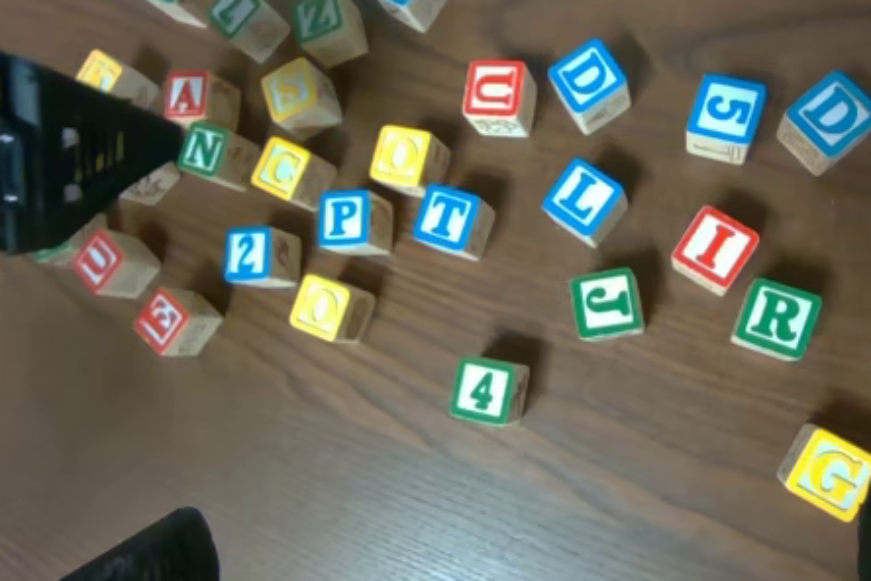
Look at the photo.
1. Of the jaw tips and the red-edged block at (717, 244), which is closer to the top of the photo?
the red-edged block at (717, 244)
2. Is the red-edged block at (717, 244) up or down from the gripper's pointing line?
down
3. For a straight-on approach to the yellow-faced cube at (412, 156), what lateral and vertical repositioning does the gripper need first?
left: 0.057 metres / up: 0.005 metres
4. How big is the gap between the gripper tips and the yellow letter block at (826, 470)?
around 0.222 metres
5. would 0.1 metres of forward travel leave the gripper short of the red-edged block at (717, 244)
yes
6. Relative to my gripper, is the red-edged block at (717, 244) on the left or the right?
right
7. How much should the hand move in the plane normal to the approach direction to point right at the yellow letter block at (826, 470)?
right: 0.131 metres / down: 0.104 metres
